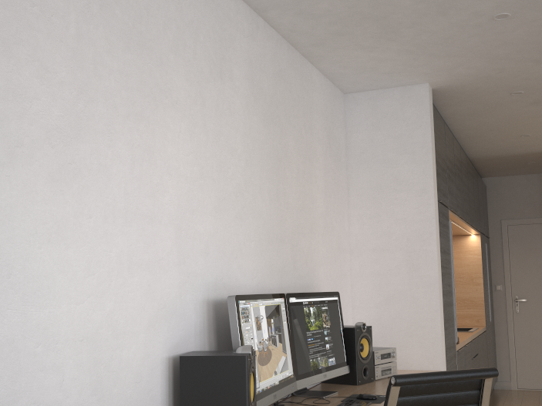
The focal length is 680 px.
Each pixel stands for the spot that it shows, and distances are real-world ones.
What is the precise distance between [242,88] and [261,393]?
1409 mm

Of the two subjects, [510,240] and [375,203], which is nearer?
[375,203]

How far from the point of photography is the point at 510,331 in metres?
8.64

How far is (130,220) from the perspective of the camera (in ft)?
7.53

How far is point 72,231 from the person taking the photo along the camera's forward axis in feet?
6.58

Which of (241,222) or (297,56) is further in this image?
(297,56)

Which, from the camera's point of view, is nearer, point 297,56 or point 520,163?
point 297,56

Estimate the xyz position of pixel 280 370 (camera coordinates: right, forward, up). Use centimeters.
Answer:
(4, 304, -75)

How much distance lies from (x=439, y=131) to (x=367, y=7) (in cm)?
192

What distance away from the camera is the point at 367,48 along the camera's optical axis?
4.04 meters

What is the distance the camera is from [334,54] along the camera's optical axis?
412 centimetres

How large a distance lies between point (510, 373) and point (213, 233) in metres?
6.87

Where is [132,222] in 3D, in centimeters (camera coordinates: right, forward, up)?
(-47, 231, -7)

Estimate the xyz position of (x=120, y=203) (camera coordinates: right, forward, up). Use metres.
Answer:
(-0.50, 2.25, 0.00)

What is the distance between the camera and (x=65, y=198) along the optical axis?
1.99 m

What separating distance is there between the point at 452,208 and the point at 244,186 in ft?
9.40

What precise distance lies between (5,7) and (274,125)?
195 centimetres

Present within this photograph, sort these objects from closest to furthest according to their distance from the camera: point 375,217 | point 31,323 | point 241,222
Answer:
point 31,323 < point 241,222 < point 375,217

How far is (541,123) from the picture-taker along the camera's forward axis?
6022 millimetres

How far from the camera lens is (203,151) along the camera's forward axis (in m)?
2.83

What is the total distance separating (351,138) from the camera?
491 centimetres

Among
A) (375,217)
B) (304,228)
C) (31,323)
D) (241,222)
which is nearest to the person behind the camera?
(31,323)

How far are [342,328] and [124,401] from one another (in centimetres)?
193
